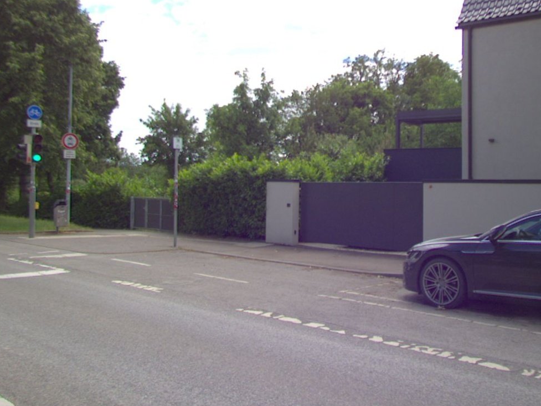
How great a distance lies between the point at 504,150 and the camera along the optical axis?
15121 millimetres

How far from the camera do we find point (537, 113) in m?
14.6

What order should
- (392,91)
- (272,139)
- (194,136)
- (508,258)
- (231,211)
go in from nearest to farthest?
1. (508,258)
2. (231,211)
3. (272,139)
4. (194,136)
5. (392,91)

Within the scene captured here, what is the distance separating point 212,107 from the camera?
48.1 meters

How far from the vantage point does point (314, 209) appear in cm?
1516

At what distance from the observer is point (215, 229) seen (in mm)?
19897

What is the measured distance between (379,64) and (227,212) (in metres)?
58.9

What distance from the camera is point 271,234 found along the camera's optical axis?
15.9 metres

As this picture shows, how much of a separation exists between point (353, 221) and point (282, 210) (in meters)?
2.29

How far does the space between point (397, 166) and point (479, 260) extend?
1506 cm

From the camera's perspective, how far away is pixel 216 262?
1250cm

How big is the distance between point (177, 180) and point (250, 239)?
5.83 meters

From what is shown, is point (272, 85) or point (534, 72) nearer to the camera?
point (534, 72)

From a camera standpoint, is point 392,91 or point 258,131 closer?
point 258,131

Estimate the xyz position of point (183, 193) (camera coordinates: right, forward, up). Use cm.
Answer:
(-338, 2182, 37)

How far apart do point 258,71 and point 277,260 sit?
35.8m

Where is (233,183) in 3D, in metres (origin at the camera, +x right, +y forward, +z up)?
(-1.16, 17.50, 0.62)

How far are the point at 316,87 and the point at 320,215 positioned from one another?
157 ft

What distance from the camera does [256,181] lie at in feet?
53.5

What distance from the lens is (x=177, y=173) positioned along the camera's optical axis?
73.4 feet

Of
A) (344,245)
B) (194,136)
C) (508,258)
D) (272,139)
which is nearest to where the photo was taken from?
(508,258)

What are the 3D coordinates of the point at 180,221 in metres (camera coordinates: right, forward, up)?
(-3.94, 24.84, -0.78)

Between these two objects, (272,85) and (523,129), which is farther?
(272,85)
